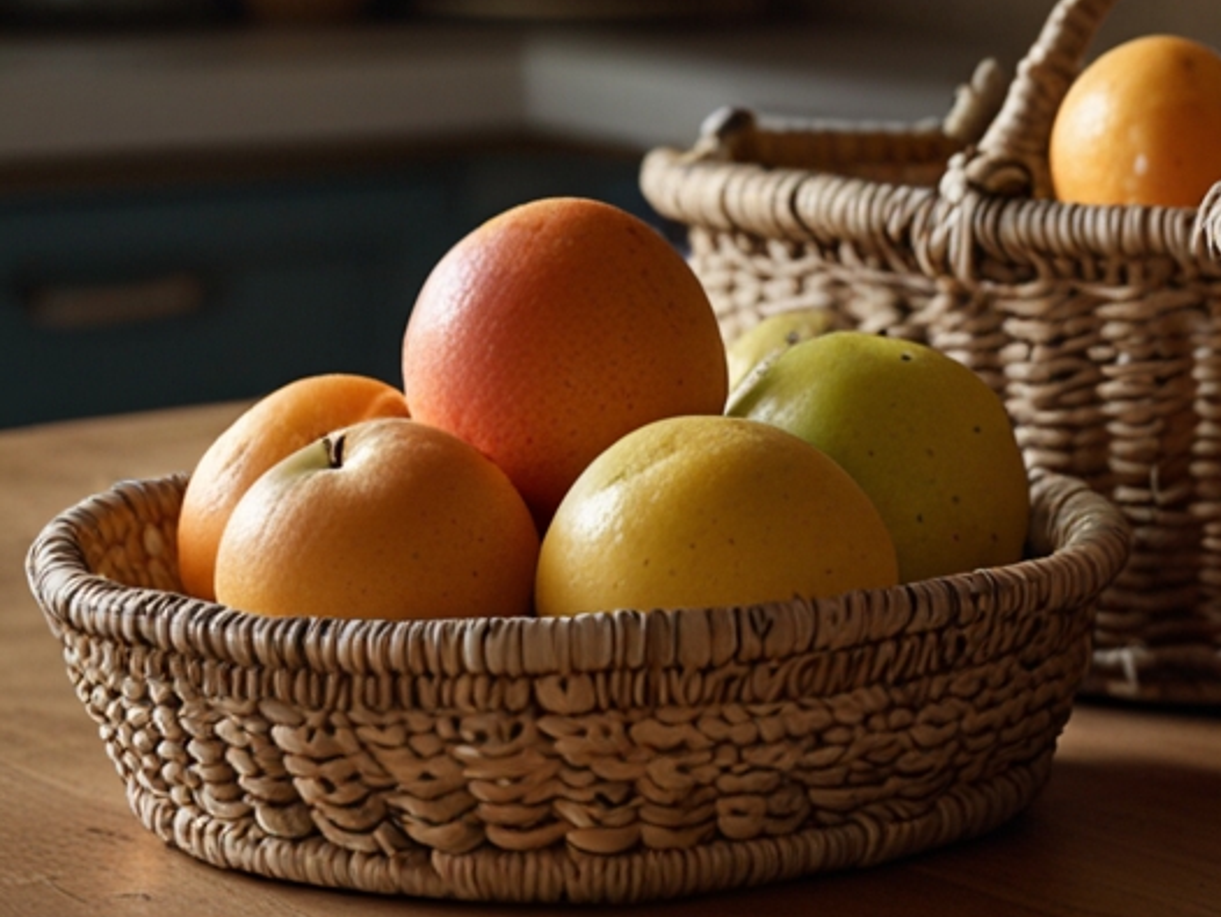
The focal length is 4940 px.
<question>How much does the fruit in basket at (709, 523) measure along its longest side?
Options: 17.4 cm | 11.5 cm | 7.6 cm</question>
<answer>7.6 cm</answer>
